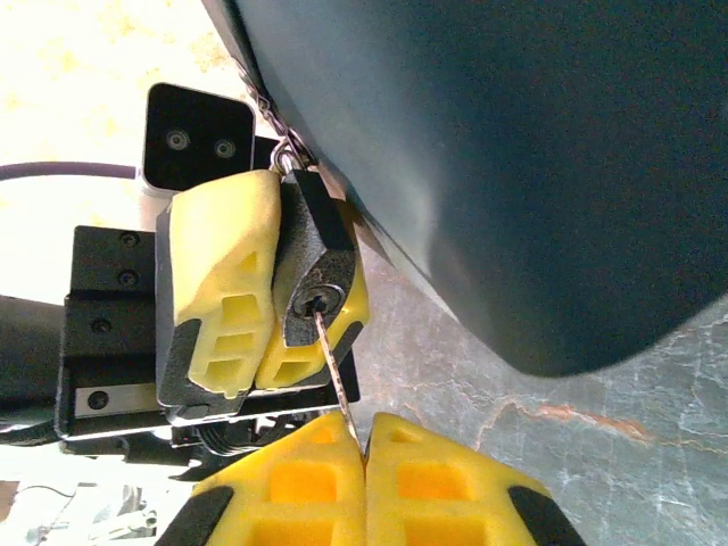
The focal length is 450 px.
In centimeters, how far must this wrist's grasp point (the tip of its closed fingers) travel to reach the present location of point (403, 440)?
1.5

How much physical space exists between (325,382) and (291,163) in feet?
0.248

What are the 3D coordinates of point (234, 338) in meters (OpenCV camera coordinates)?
(-0.036, 0.018, 0.119)

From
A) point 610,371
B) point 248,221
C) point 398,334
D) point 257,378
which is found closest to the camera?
point 248,221

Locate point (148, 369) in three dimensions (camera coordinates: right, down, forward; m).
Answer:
(-0.077, 0.035, 0.155)

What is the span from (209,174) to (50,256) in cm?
61.7

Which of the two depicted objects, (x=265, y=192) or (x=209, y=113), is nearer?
(x=265, y=192)

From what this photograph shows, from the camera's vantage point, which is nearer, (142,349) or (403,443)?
(403,443)

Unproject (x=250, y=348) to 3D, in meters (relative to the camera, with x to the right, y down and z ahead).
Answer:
(-0.032, 0.022, 0.121)

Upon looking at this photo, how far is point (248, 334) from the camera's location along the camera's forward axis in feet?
0.390

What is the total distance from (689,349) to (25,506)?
1.053 meters

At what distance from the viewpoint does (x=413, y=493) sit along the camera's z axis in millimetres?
72

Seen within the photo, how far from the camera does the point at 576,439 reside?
0.578ft

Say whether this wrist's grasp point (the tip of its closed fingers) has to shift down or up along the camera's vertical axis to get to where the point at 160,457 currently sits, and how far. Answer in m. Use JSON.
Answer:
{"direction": "down", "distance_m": 0.071}

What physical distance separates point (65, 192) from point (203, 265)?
67.7 cm

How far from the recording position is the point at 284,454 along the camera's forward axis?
7.3 centimetres

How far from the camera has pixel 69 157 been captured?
632 mm

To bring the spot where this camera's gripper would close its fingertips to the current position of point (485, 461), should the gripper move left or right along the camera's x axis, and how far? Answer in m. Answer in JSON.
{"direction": "right", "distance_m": 0.018}

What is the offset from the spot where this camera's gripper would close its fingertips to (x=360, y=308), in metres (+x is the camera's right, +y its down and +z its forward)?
(-0.003, -0.024, 0.030)

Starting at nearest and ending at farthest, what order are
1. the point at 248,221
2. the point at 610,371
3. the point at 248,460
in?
the point at 248,460, the point at 248,221, the point at 610,371

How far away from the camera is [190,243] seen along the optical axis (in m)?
0.106

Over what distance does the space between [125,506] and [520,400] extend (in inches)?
51.46

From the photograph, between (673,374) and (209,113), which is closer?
(673,374)

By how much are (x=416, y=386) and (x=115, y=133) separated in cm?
59.2

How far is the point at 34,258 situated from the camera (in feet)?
2.105

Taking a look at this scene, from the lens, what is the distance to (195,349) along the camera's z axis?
11.4 cm

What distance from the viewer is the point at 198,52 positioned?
2.129 ft
